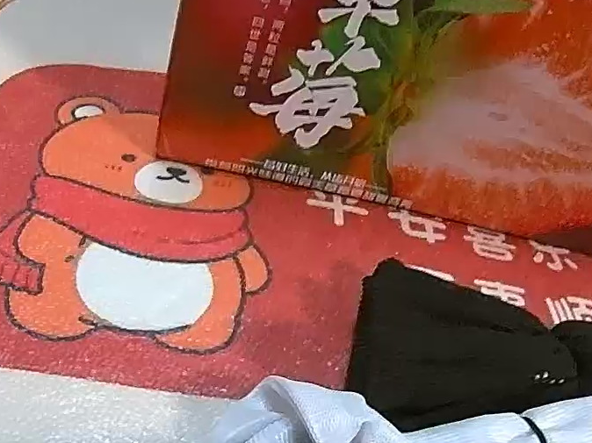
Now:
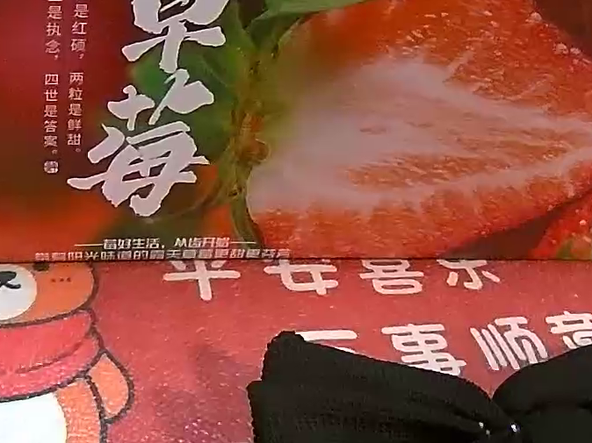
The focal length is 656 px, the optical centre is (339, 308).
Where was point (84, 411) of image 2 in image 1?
[229, 282]
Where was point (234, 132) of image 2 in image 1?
[389, 95]
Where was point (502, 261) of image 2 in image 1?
[582, 254]
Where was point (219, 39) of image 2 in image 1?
[393, 19]
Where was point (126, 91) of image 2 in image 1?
[314, 44]
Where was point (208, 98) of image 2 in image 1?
[376, 64]
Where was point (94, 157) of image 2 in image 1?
[276, 90]
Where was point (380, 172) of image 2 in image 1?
[496, 152]
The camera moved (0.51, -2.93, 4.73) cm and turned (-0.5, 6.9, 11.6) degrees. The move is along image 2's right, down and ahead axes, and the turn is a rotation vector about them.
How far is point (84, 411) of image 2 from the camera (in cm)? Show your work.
Same point in image 1: (229, 282)
Lens distortion: too large to triangulate
Depth ≈ 17.3 cm
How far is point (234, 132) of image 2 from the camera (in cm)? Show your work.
Same point in image 1: (389, 95)
Lens distortion: too large to triangulate
Depth ≈ 19.0 cm
